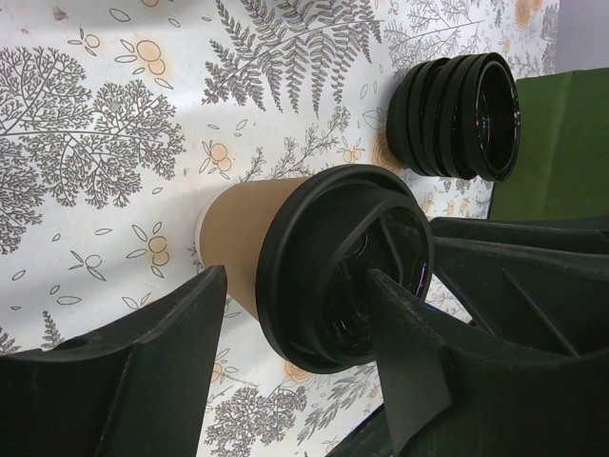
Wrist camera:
(1) For this image, determine the depth of the spot at pixel 82,247. Tell me briefly.
Solution: The spot at pixel 82,247 lies at roughly 175 mm from the camera.
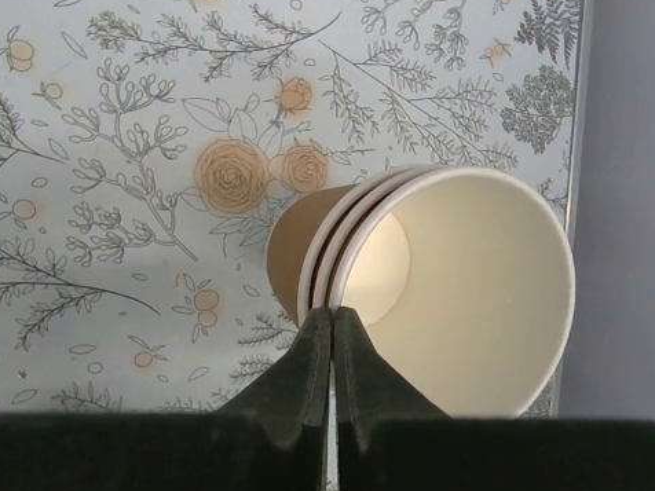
(2) For this image, determine the depth of the spot at pixel 434,308. Tell me briefly.
Solution: The spot at pixel 434,308 lies at roughly 214 mm from the camera.
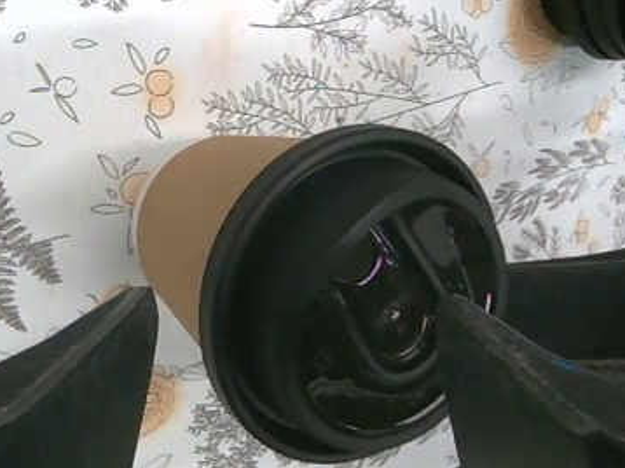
(3) For this image, determine the depth of the spot at pixel 72,437. Tell me briefly.
Solution: The spot at pixel 72,437 lies at roughly 98 mm from the camera.
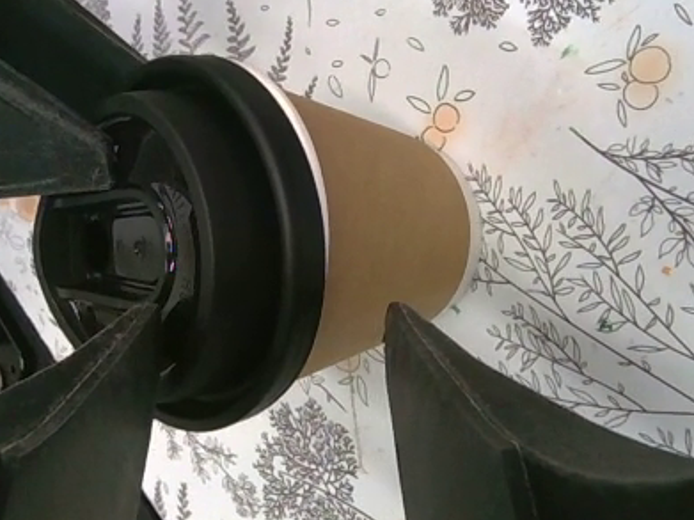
(4) For this image, determine the depth of the spot at pixel 648,73. Tell me briefly.
Solution: The spot at pixel 648,73 lies at roughly 187 mm from the camera.
